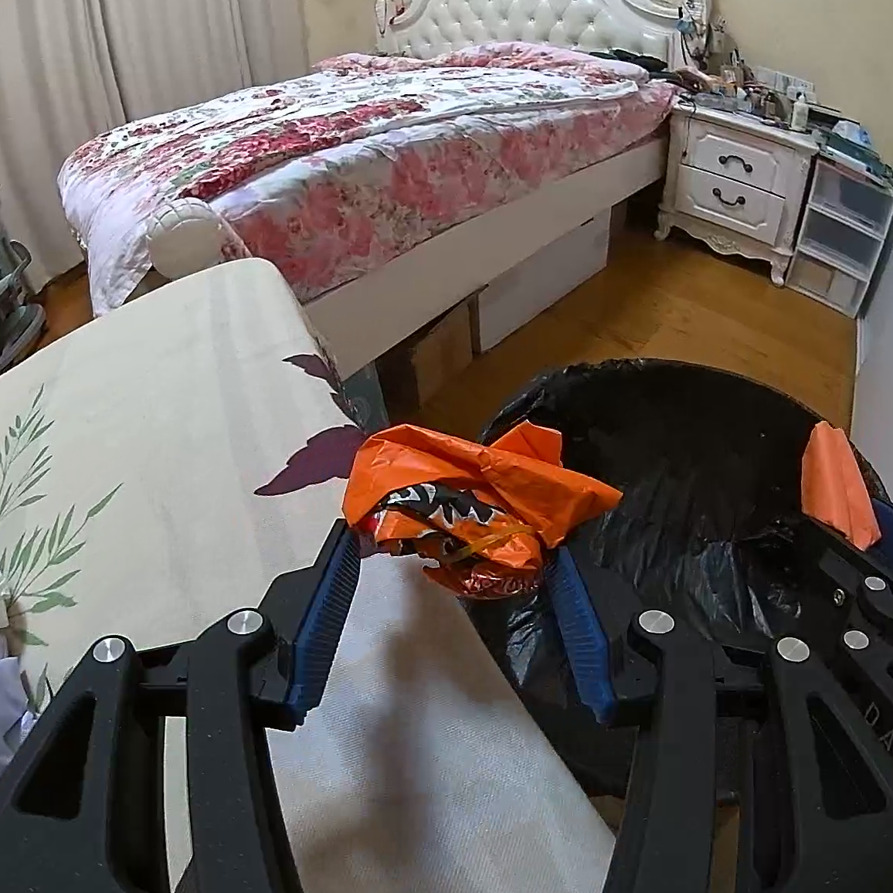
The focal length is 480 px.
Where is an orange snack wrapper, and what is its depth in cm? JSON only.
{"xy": [480, 509], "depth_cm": 10.4}
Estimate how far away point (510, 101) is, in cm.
86.4
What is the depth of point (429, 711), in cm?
11.5
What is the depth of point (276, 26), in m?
2.156
